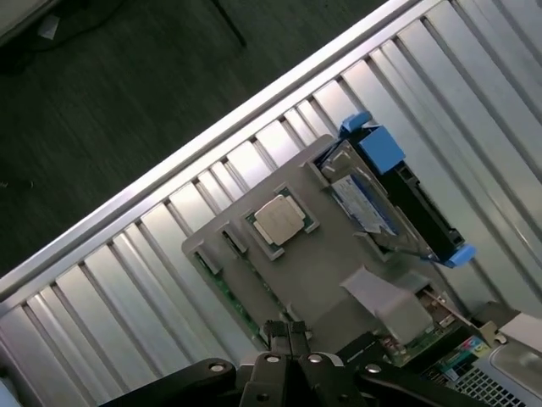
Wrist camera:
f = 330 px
3D dist the ram located at (230, 296) to the gray tray located at (326, 272): 10.6 centimetres
lens-to-ram located at (230, 296) distance: 34.8 centimetres
distance between the spot at (259, 325) and the spot at (458, 277): 22.7 centimetres
